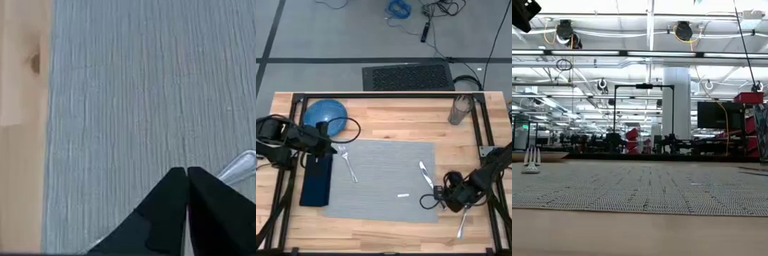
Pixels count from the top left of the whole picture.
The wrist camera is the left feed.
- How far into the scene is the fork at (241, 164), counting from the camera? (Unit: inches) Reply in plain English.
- The fork at (241, 164) lies at roughly 12.6 in from the camera.
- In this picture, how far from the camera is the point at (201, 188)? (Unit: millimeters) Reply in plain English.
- The point at (201, 188) sits 89 mm from the camera.
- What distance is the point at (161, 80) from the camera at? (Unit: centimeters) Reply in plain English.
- The point at (161, 80) lies at roughly 36.2 cm from the camera.
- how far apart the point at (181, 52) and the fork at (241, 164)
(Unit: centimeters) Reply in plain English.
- The distance of the point at (181, 52) from the fork at (241, 164) is about 13.2 cm.
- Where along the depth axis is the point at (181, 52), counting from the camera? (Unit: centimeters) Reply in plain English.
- The depth of the point at (181, 52) is 36.7 cm.
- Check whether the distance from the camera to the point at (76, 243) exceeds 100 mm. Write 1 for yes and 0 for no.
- 1
